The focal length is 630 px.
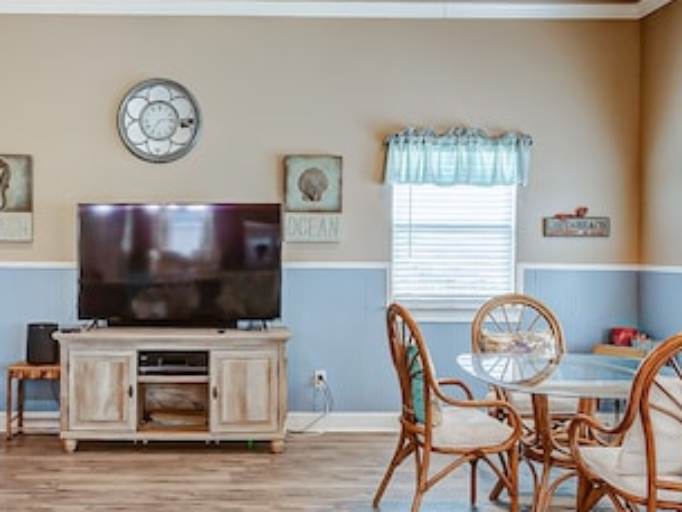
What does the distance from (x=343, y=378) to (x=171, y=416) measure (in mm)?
1200

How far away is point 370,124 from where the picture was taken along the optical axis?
4356mm

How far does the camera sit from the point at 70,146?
159 inches

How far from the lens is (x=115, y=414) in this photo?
3652 mm

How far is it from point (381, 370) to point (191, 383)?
1.33 m

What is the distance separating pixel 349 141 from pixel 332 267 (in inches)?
34.1

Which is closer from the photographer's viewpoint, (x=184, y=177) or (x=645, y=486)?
(x=645, y=486)

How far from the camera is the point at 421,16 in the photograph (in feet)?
14.3

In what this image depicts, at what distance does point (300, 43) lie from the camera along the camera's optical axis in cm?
426

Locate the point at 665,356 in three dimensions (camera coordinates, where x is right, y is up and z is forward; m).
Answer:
(0.99, -0.31, 2.11)

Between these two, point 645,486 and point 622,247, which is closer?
point 645,486

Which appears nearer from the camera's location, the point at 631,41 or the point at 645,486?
the point at 645,486

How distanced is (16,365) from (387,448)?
244 cm

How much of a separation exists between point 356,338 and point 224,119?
1751 millimetres

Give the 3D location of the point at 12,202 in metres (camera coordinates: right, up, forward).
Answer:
(-2.23, 0.36, 3.98)

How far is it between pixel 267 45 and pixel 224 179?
958mm

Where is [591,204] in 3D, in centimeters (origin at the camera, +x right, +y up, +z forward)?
(169, 36, 461)

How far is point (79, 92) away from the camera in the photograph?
159 inches

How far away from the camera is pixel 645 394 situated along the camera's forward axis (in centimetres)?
220

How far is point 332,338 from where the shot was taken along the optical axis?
4.34m

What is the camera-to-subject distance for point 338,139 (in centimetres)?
432
